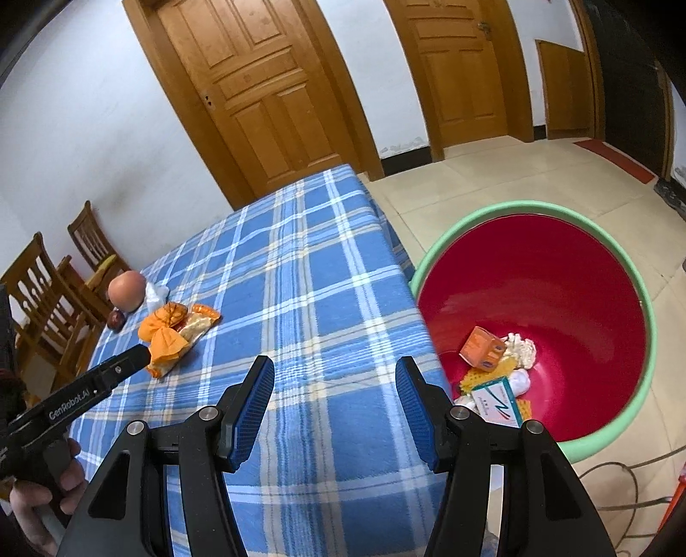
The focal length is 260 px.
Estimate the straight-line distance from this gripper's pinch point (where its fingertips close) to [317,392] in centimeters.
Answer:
4.3

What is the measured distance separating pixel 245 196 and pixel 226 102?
2.239ft

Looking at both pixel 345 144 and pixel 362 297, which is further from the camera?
pixel 345 144

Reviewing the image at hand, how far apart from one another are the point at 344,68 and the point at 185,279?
4.609 feet

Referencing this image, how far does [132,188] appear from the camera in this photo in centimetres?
125.3

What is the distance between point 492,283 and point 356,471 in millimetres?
267

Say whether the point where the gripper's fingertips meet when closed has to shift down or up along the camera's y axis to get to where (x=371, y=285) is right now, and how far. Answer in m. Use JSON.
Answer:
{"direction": "up", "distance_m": 0.043}

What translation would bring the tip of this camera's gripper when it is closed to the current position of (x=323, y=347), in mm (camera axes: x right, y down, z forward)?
(-11, 1, 53)

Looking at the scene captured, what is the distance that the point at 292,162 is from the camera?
160.9cm

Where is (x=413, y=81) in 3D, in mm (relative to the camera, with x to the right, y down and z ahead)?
(436, -1218, 1116)

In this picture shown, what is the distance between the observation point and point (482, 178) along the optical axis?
1.226 metres

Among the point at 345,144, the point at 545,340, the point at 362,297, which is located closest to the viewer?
the point at 362,297

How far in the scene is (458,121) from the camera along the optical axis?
1472 mm

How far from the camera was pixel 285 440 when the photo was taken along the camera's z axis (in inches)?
5.66

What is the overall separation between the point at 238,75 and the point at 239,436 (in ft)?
5.988

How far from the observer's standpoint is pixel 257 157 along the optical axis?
154.2 cm

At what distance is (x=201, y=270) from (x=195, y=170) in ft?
4.513

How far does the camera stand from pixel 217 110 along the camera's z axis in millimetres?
1259

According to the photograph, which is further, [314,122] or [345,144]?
[345,144]

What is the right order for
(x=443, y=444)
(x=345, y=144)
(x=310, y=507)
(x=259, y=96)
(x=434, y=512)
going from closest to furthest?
(x=443, y=444)
(x=434, y=512)
(x=310, y=507)
(x=259, y=96)
(x=345, y=144)

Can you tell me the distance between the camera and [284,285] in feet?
0.793

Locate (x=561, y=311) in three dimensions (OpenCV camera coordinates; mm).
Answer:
(291, 24, 252)

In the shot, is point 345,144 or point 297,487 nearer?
point 297,487

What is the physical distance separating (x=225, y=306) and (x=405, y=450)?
21.6 centimetres

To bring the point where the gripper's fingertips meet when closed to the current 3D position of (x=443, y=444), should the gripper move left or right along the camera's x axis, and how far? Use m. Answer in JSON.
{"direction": "right", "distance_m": 0.030}

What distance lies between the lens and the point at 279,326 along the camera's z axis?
210 mm

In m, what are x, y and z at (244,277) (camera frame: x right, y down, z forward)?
(-0.101, -0.018, 0.277)
